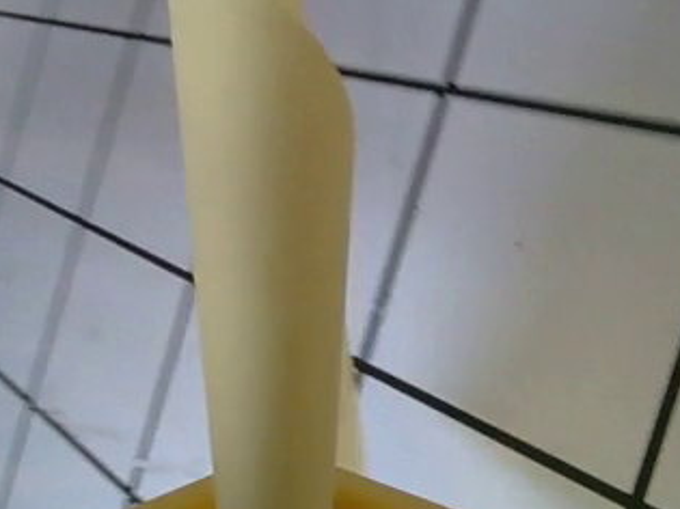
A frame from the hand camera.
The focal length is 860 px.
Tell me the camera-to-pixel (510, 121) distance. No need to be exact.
278 millimeters from the camera.
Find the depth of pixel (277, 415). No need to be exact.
62 millimeters.
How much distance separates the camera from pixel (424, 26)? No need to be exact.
Its depth is about 304 millimeters.
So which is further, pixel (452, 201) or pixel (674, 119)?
I'd go with pixel (452, 201).
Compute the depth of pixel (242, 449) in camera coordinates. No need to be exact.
62 millimeters, roughly.
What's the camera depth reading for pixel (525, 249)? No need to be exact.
Looks like 269 millimeters.
